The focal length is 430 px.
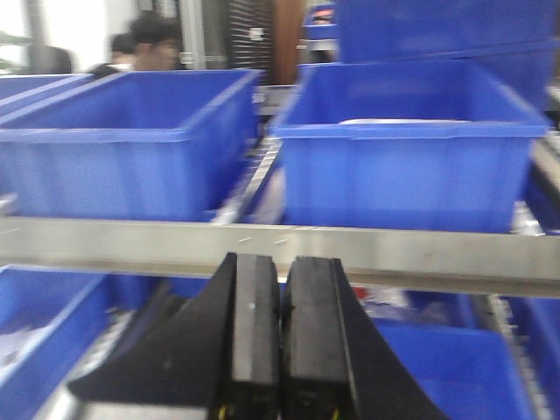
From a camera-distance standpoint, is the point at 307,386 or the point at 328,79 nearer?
the point at 307,386

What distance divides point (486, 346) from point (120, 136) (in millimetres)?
889

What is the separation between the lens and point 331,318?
9.0 centimetres

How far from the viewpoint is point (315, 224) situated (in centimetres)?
66.4

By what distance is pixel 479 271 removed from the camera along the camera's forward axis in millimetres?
646

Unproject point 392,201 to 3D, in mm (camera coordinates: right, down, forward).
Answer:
(174, 16, 615)

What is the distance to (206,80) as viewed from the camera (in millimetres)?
1053

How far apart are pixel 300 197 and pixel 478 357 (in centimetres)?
67.7

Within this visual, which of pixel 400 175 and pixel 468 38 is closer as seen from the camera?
pixel 400 175

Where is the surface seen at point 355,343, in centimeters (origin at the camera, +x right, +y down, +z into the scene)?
(1.6, 2.9, 8.2)

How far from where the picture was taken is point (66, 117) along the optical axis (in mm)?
798

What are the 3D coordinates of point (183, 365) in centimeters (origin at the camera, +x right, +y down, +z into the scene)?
(-1.4, 2.9, 7.2)

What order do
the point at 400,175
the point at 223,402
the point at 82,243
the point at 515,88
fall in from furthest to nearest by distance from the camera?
the point at 515,88 > the point at 82,243 > the point at 400,175 > the point at 223,402

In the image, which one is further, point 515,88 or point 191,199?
point 515,88

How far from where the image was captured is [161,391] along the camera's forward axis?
66mm

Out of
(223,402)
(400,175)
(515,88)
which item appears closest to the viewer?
(223,402)

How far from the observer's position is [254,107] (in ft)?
3.688

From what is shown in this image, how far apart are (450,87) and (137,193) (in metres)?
0.708

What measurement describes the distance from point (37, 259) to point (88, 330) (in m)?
0.510

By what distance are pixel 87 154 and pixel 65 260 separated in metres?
0.238

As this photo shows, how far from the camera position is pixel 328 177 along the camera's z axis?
62.1 centimetres

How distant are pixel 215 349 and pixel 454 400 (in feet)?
3.864

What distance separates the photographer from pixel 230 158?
87.5 cm
